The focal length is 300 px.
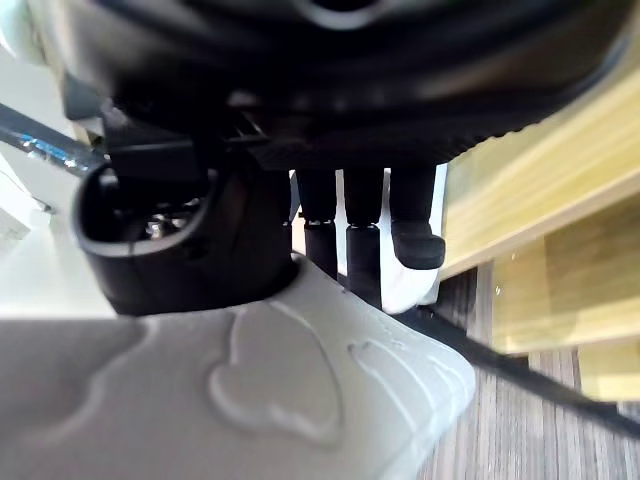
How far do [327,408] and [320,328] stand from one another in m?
0.018

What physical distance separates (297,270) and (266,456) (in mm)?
45

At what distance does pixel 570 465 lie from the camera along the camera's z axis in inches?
20.35

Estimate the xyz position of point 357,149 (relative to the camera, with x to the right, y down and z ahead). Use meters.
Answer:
(0.006, -0.020, 0.062)

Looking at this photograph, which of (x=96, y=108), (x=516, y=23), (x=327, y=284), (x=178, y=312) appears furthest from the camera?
(x=96, y=108)

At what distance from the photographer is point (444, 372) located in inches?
3.18

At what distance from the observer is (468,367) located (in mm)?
91

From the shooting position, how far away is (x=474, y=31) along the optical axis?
0.130 ft

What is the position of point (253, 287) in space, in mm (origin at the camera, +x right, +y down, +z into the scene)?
(-16, 10, 67)

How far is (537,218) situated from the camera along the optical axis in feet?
0.734

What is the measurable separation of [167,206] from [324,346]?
4.4cm

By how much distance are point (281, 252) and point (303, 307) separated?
15 millimetres

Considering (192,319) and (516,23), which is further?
(192,319)

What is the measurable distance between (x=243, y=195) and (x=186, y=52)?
0.026m

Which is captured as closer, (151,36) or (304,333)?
(151,36)

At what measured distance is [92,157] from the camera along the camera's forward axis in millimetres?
276

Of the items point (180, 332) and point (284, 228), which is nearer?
point (180, 332)

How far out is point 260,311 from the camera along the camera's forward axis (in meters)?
0.067

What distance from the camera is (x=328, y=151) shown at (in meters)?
0.062

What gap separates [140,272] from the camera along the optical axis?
0.174ft

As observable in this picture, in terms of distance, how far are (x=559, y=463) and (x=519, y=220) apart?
0.567 meters

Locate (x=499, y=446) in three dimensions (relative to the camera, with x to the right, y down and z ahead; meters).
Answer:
(0.350, 0.406, 0.604)

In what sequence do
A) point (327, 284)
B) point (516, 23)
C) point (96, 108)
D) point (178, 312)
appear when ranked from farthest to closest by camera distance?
1. point (96, 108)
2. point (327, 284)
3. point (178, 312)
4. point (516, 23)
